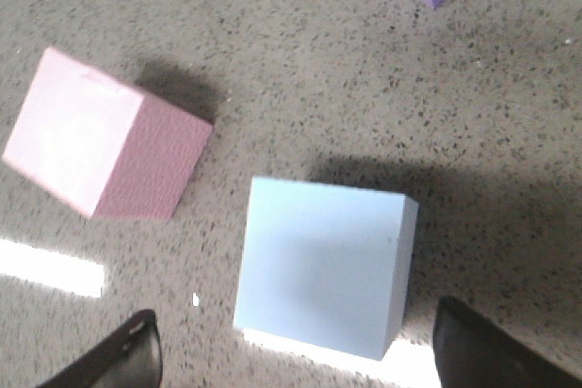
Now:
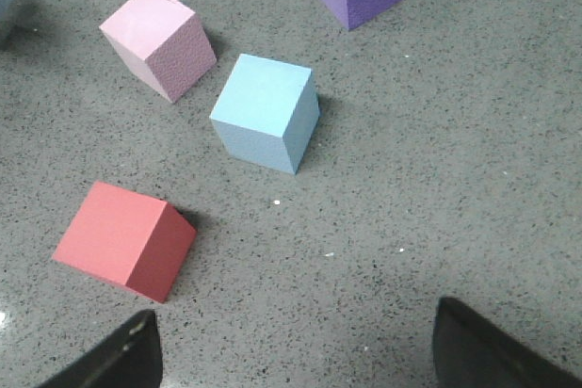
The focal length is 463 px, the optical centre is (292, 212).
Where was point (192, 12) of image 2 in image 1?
[139, 98]
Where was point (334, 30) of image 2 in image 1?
[404, 15]
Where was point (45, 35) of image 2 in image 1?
out of view
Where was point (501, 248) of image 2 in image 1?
out of view
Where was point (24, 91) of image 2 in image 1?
out of view
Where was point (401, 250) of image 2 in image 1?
out of view
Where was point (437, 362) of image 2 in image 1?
on the gripper
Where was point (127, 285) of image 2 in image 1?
out of view
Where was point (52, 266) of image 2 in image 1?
out of view
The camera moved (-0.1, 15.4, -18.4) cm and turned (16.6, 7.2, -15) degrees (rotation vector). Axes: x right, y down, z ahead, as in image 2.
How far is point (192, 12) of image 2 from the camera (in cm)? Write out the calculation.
Match in image 1: (139, 98)
Lens distortion: small
Without the rotation = (139, 98) rotated by (-16.6, -7.2, 15) degrees = (98, 188)
Parallax in y = 188 - 12 = 176 px
Pixels from centre = 188 - 212 = -24 px
Depth = (focal length * move down - pixels from centre * move ahead) / parallax = (463 * 15.4 - (-24) * (-18.4)) / 176 = (7130.2 - 441.6) / 176 = 6688.6 / 176 = 38.0 cm
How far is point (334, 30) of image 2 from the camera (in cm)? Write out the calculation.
Match in image 1: (404, 15)
Lens distortion: small
Without the rotation = (404, 15) rotated by (-16.6, -7.2, 15) degrees = (365, 186)
Parallax in y = 186 - 30 = 156 px
Pixels from centre = 186 - 212 = -26 px
Depth = (focal length * move down - pixels from centre * move ahead) / parallax = (463 * 15.4 - (-26) * (-18.4)) / 156 = (7130.2 - 478.4) / 156 = 6651.8 / 156 = 42.6 cm
